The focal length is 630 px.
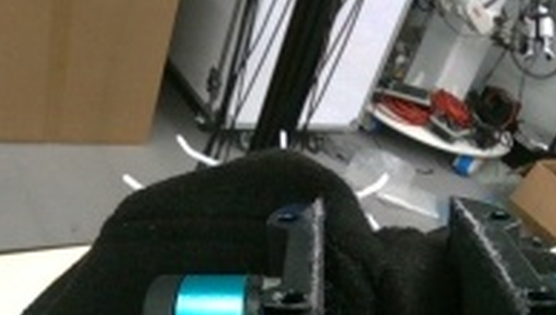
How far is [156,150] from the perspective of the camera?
8.197ft

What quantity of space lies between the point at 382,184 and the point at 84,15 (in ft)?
4.836

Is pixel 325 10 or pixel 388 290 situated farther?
pixel 325 10

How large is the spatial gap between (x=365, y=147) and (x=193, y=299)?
10.343ft

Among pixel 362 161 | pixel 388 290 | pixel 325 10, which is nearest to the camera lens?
pixel 388 290

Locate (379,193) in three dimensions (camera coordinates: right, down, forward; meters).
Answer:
(0.468, 0.165, 2.824)

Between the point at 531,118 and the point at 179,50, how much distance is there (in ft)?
6.900

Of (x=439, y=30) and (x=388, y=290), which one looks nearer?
(x=388, y=290)

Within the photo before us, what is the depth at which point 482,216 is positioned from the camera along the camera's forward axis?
101 millimetres

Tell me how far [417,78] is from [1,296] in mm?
2968

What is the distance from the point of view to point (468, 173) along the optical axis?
330.0 cm

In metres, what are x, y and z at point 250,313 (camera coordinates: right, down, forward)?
(-0.003, 0.020, 0.078)

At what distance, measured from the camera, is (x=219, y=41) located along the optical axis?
2.591 m

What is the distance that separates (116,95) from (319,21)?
1.055m

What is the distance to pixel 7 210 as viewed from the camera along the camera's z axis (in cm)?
194.6

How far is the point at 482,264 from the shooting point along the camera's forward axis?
8.7 centimetres

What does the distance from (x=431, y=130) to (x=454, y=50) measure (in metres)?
0.437

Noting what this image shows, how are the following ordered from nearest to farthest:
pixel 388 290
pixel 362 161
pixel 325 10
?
1. pixel 388 290
2. pixel 325 10
3. pixel 362 161

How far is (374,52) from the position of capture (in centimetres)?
292.2

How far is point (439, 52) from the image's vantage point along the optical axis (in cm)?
334.2

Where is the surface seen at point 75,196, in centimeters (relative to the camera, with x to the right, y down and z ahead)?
(-66.0, 13.2, 210.0)

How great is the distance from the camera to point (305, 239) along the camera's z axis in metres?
0.091
